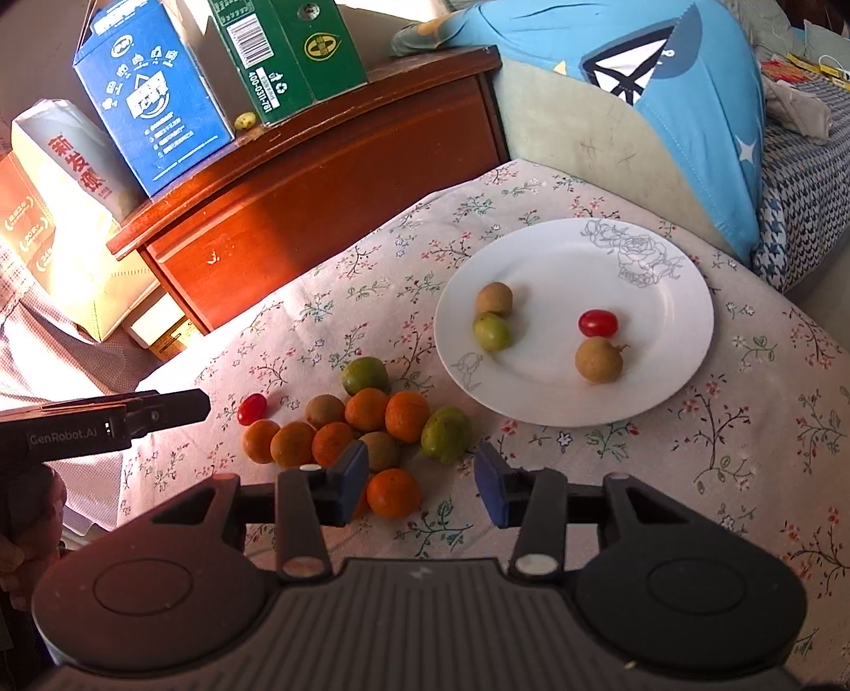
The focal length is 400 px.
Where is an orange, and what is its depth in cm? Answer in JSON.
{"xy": [408, 411], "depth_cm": 23.6}
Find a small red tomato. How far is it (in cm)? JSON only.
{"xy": [597, 322], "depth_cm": 23.3}
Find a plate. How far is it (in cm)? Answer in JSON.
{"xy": [562, 269], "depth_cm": 29.7}
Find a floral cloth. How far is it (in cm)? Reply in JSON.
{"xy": [748, 445], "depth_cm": 16.2}
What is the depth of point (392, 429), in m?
0.239
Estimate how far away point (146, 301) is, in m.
0.480
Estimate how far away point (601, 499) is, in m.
0.082
